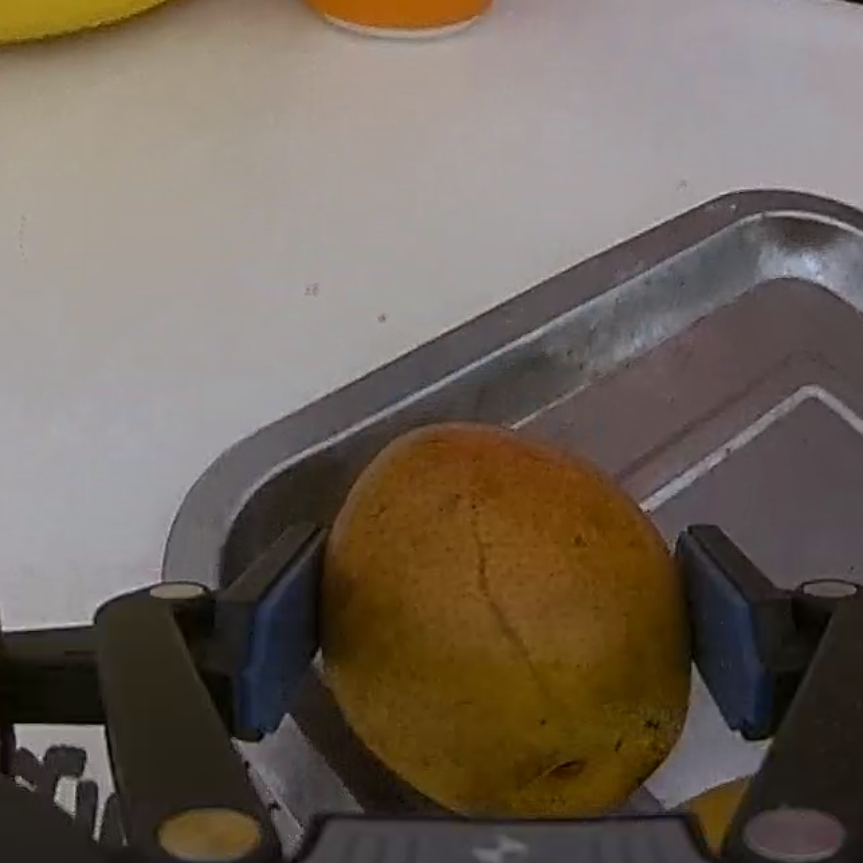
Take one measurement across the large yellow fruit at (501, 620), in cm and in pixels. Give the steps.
Real size ≈ 5.0 cm
Edges: (322, 620), (685, 620)
Size in pixels = 685 − 322 = 363 px
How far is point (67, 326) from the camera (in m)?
0.223
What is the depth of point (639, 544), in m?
0.137
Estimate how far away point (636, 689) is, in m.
0.122
